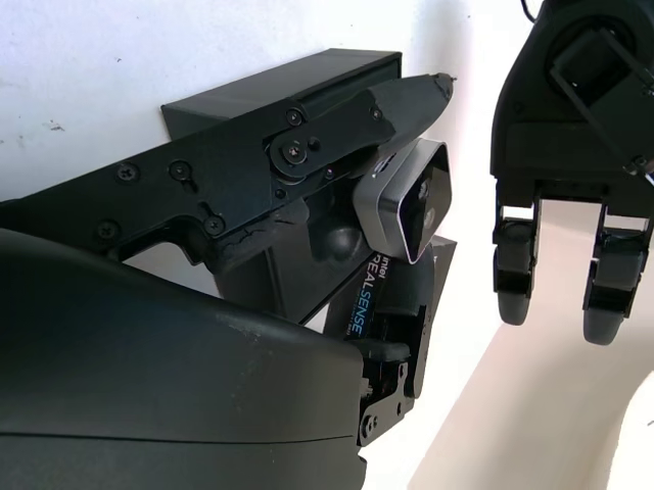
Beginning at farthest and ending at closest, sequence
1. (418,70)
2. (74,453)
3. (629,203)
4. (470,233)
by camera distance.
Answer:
(470,233)
(418,70)
(629,203)
(74,453)

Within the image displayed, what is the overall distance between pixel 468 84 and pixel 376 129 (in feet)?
0.79

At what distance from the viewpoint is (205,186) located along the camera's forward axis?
0.08 m

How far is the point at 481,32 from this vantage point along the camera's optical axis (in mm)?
291

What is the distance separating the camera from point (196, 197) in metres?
0.08

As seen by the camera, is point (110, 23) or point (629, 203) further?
point (629, 203)

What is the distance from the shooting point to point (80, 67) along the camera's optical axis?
0.342 ft

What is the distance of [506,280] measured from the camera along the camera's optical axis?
0.25 m

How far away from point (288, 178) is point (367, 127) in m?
0.03

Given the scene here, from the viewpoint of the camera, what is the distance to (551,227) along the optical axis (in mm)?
1025

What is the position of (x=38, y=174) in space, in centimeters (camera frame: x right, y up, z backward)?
(-7.8, 1.9, -10.4)

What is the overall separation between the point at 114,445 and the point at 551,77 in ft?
0.64

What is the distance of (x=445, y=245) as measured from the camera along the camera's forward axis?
0.27m

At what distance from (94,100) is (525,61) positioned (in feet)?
0.55

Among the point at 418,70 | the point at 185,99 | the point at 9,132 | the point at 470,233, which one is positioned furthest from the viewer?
the point at 470,233

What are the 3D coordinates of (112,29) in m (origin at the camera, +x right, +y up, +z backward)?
(-0.060, 0.059, -0.107)

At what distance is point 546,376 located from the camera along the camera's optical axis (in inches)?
36.03

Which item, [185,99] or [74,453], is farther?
[185,99]

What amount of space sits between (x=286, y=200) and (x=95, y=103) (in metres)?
0.07

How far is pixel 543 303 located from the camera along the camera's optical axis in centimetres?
96.7

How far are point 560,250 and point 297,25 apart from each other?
102.8cm

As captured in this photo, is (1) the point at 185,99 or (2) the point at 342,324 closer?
(1) the point at 185,99

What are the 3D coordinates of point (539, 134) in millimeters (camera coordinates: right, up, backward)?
(96, 53, -188)
